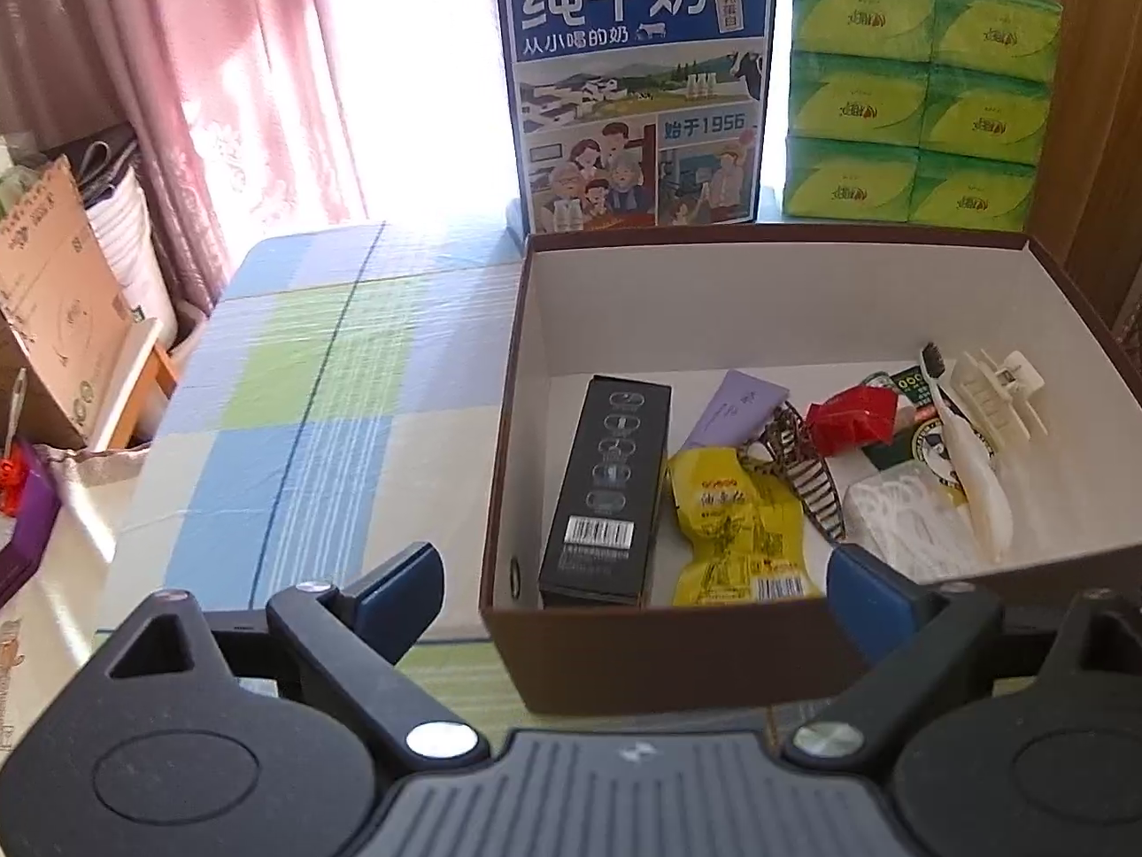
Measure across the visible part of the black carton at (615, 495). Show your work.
Actual span ≈ 4.4 cm
Edges: (561, 489), (658, 501)
Span in the image = √((658 - 561)² + (501 - 489)²) = 98 px
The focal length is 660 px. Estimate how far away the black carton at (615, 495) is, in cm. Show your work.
Distance from the camera = focal length × actual span / span in the image = 660 × 4.4 / 98 = 29.6 cm
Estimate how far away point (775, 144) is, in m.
0.60
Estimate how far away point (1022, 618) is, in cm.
8.5
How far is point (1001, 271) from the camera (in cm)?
40.6
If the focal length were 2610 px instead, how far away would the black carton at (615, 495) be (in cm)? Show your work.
Distance from the camera = focal length × actual span / span in the image = 2610 × 4.4 / 98 = 117.2 cm
